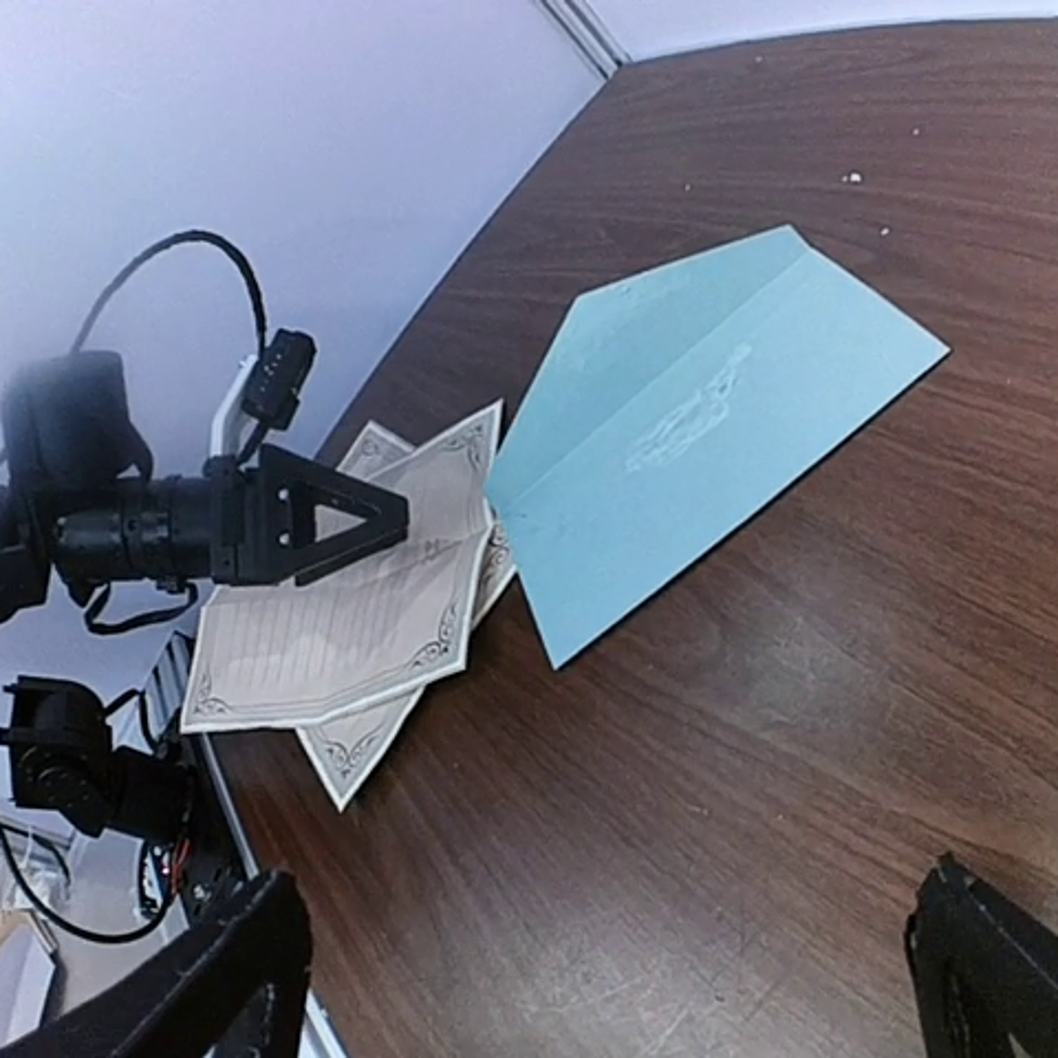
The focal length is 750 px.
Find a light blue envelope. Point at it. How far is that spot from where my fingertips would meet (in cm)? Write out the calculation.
Where the fingertips would meet: at (611, 924), depth ≈ 9.2 cm
Light blue envelope: at (699, 380), depth ≈ 35.7 cm
Forward = object depth - fingertip depth = 35.7 - 9.2 = 26.5 cm
Right of the fingertips ≈ 4.7 cm
Down from the fingertips ≈ -12.4 cm
Straight-line distance = sqrt(forward^2 + right^2 + down^2) = sqrt(26.5^2 + 4.7^2 + (-12.4)^2) = 29.6 cm
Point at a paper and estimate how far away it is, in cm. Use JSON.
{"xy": [292, 655], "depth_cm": 44.2}
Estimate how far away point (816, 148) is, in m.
0.40
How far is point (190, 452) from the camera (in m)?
0.58
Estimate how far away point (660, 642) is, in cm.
30.3
